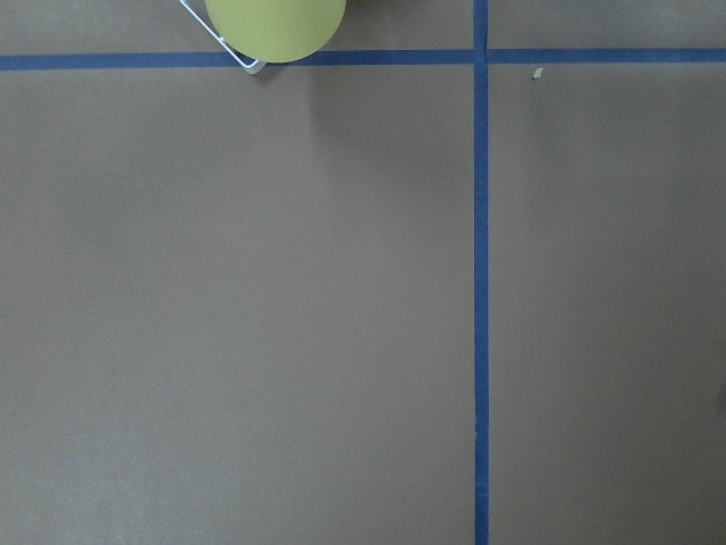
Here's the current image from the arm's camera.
What is the distance between the camera and pixel (176, 475) in m? 0.380 metres.
In this picture, how far from the camera is pixel (180, 517) in m? 0.382 metres.
Pixel (344, 196) is how far from the camera in m? 0.369 metres.
Compute the depth of pixel (518, 318) in camera coordinates. Give it in m. 0.376 metres.
